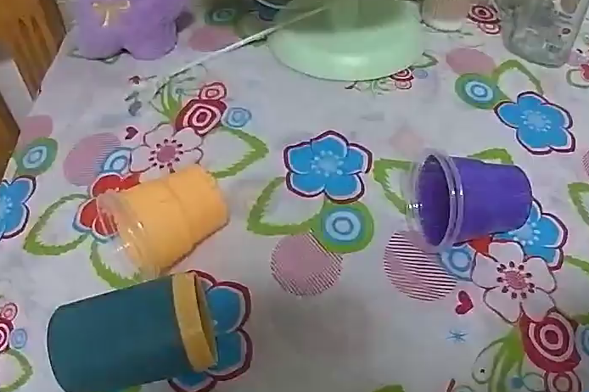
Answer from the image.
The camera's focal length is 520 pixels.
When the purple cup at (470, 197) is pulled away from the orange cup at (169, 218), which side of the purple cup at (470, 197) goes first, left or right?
Right.

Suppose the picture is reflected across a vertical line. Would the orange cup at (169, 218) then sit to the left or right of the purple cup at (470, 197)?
Right.

